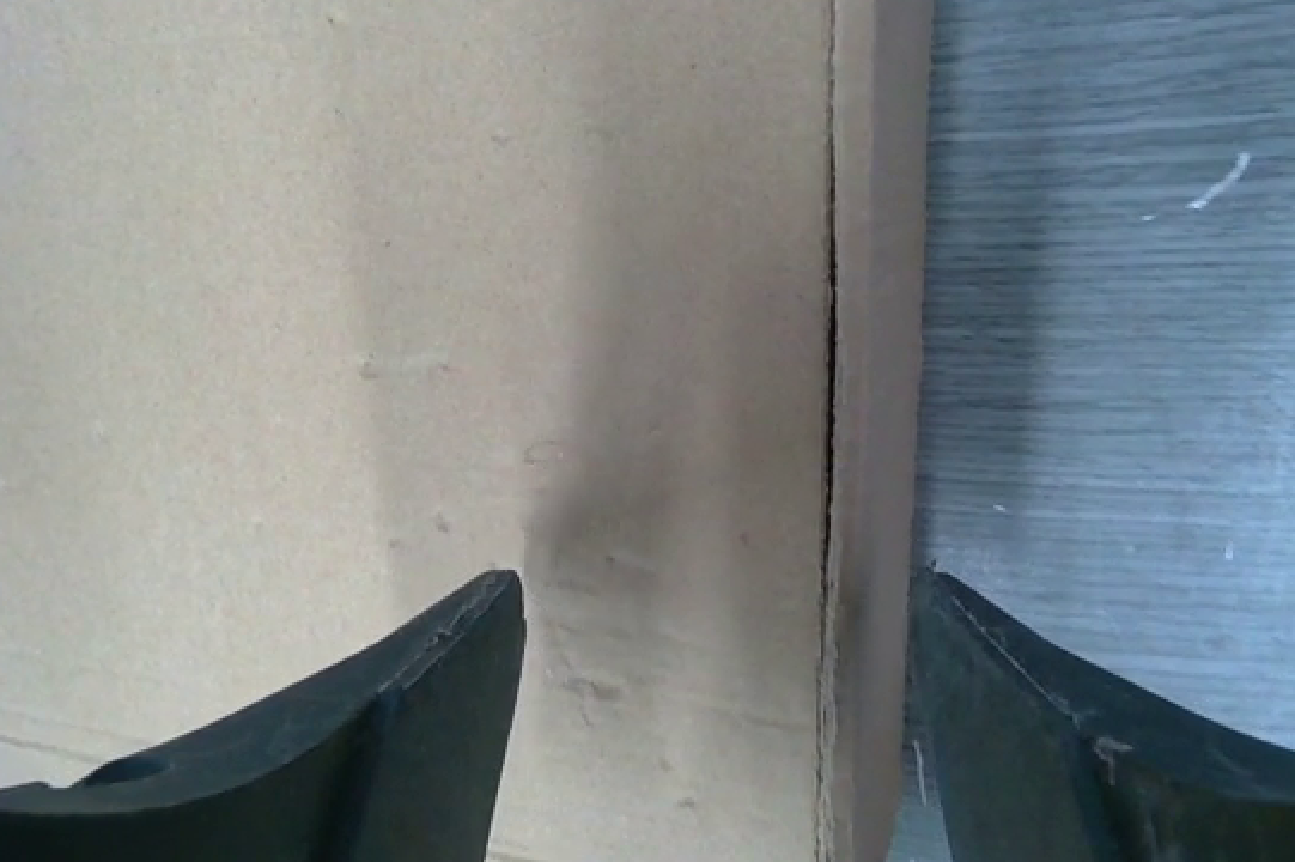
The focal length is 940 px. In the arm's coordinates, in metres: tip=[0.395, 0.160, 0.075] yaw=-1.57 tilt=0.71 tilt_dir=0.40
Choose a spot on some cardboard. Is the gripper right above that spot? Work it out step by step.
Cardboard: pixel (403, 216)
Spot straight below the gripper: (708, 585)
Gap right in the picture ≈ -0.050 m
Gap up in the picture ≈ 0.057 m
Picture right, in the arm's axes = (cos(yaw), sin(yaw)) = (cos(-1.57), sin(-1.57)) = (0.001, -1.000)
Picture up, in the arm's axes = (-sin(yaw), cos(yaw)) = (1.000, 0.001)
Move = gap right * picture right + gap up * picture up = -0.050 * (0.001, -1.000) + 0.057 * (1.000, 0.001) = (0.057, 0.050) m
Goal = tip + move = (0.395, 0.160) + (0.057, 0.050) = (0.452, 0.210) m
Distance to move = sqrt(0.057^2 + 0.050^2) = 0.076 m
Lined up (within 0.02 m)? 0.076 >= 0.02, so no
